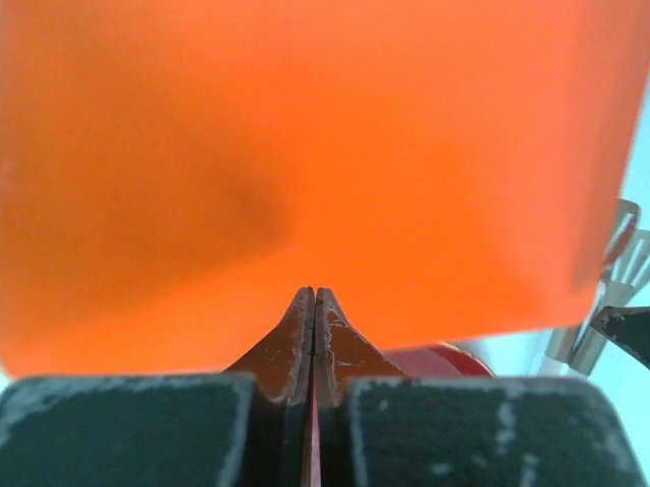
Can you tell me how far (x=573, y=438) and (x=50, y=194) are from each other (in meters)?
0.198

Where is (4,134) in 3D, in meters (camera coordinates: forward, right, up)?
(0.167, -0.124, 0.042)

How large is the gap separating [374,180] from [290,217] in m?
0.054

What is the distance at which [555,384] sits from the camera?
34 millimetres

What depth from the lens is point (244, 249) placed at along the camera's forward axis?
0.709ft

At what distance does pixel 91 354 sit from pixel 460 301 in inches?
8.49

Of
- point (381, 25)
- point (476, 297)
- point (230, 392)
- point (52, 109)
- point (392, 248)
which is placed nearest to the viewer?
point (230, 392)

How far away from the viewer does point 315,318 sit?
0.116 meters

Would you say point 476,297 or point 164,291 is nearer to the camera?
point 164,291

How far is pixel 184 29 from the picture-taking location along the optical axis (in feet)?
0.611

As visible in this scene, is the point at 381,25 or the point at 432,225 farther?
the point at 432,225

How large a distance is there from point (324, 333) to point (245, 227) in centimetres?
12.2

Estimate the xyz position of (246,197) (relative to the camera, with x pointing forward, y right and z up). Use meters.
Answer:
(0.212, -0.038, 0.022)

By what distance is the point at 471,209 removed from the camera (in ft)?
0.917

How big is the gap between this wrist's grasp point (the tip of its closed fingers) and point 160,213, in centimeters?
9.1

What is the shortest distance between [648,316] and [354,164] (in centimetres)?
18.0

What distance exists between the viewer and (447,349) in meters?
0.304

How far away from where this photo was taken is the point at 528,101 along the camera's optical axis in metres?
0.289

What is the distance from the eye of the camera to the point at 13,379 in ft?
0.593

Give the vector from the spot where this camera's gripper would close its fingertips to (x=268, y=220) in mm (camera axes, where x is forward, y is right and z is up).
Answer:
(70, -25, 30)

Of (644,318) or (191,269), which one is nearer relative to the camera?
(191,269)

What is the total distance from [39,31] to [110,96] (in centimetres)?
3.3

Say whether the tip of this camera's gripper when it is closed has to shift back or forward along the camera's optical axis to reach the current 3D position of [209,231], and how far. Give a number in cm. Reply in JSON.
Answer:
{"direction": "forward", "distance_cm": 5.8}

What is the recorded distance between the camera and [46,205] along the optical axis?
17.6cm

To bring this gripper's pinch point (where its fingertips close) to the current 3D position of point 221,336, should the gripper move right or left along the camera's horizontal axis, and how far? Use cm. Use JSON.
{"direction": "left", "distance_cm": 4.9}

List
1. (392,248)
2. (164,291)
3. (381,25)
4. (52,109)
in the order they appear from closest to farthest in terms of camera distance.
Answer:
(52,109) → (164,291) → (381,25) → (392,248)

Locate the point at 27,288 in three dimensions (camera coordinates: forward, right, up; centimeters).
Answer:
(17.8, -12.3, -1.9)
